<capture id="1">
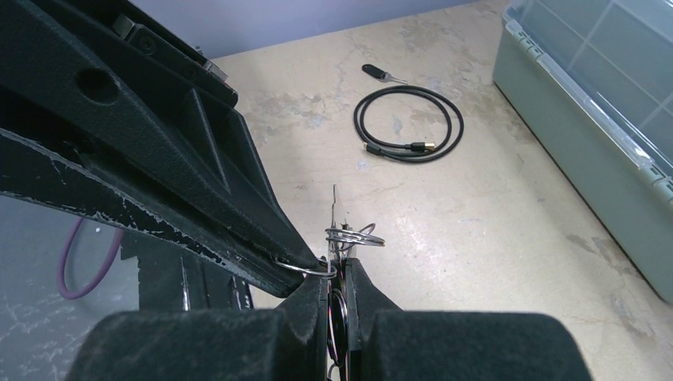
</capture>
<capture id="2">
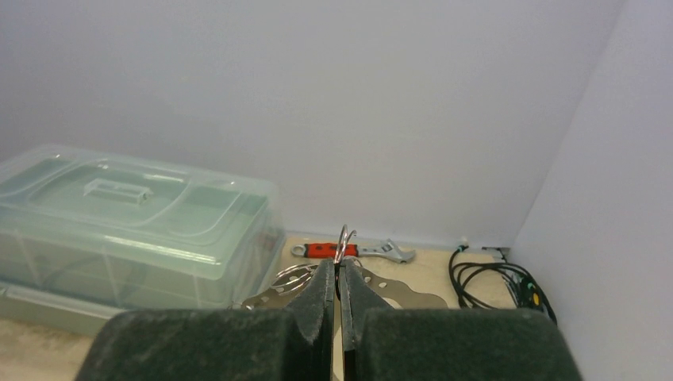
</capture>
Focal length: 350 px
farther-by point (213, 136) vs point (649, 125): 0.195 metres
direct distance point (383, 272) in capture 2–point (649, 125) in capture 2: 0.471 metres
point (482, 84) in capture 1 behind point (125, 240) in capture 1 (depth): 0.166 metres
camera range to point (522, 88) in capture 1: 0.488 metres
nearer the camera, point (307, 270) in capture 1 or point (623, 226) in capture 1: Point (307, 270) in capture 1
